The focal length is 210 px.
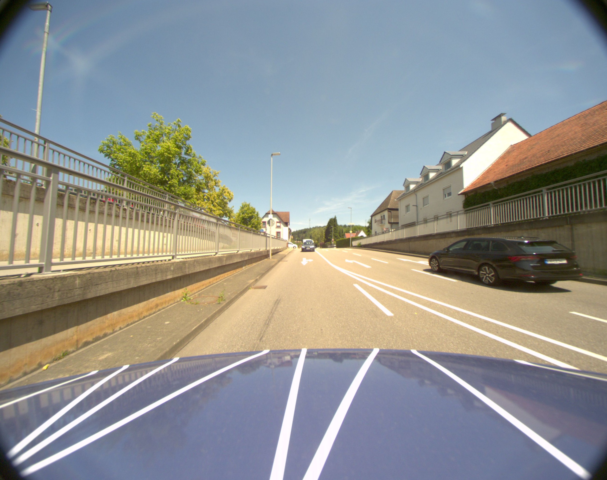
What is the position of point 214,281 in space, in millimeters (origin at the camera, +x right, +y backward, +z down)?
(-2912, -6884, 1265)

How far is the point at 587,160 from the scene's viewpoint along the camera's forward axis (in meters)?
12.4

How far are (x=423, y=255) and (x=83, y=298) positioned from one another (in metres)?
18.8

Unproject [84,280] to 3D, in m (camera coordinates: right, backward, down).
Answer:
(-3.30, -3.19, 0.57)

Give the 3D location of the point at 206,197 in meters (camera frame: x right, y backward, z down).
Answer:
(-11.29, -24.47, -5.16)

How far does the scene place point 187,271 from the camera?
16.9ft

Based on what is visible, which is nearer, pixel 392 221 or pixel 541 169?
pixel 541 169

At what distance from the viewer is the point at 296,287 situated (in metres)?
7.56

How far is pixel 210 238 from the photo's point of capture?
22.5ft

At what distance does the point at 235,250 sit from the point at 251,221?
3196cm

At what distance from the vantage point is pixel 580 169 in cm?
1255

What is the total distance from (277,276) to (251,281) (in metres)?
2.02

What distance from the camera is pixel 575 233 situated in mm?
7593

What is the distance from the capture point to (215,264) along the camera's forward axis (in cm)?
672

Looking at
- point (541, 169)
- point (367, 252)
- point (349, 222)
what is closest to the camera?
point (541, 169)

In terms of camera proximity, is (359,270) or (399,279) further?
(359,270)

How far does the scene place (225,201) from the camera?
1128 inches

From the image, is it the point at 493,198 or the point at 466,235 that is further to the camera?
the point at 493,198

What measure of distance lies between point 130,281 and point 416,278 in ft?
29.6

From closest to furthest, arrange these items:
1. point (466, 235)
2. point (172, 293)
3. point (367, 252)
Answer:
1. point (172, 293)
2. point (466, 235)
3. point (367, 252)

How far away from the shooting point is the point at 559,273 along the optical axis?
4.68m

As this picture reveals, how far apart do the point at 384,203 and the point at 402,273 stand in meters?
37.1

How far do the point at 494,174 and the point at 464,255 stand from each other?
17.6m
